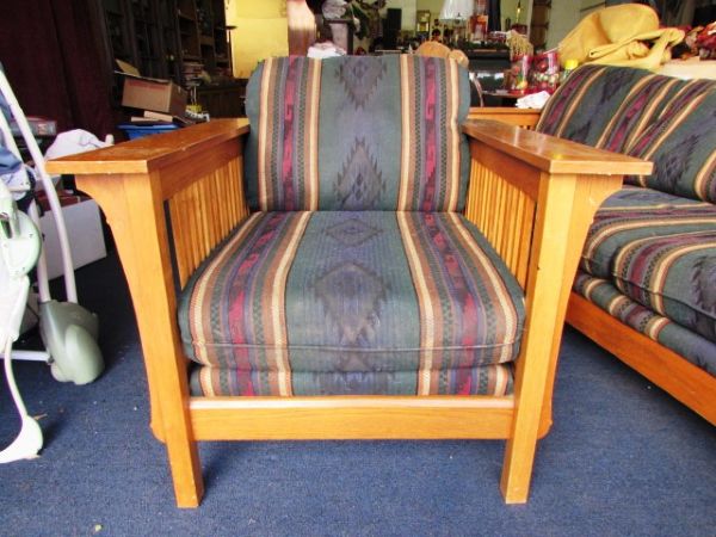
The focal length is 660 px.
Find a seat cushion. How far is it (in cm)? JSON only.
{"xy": [353, 307], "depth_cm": 105.6}
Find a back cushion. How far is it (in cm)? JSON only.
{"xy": [358, 134], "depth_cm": 145.2}
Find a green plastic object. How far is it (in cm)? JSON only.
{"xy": [71, 341], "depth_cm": 147.4}
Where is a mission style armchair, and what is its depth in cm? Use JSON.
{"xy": [349, 260], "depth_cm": 116.3}
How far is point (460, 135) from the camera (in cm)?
146.3
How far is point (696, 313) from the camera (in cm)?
124.2
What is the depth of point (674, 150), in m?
1.65
